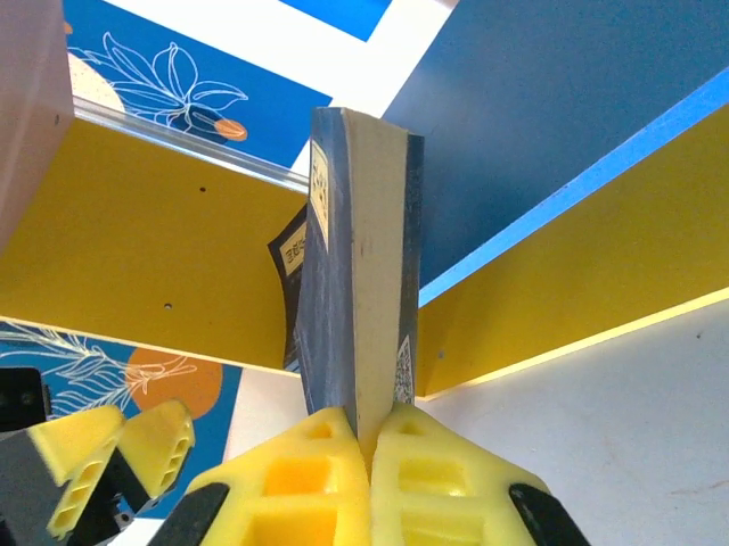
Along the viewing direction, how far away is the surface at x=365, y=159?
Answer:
3.0 inches
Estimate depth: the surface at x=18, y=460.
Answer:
8.5 inches
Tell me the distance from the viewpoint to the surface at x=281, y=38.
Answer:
24.0 inches
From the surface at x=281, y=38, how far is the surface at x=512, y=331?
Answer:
19.7 inches
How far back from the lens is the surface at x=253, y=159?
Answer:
35.4 inches
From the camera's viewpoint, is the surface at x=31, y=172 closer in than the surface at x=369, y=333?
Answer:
No
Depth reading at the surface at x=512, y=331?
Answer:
14.4 inches
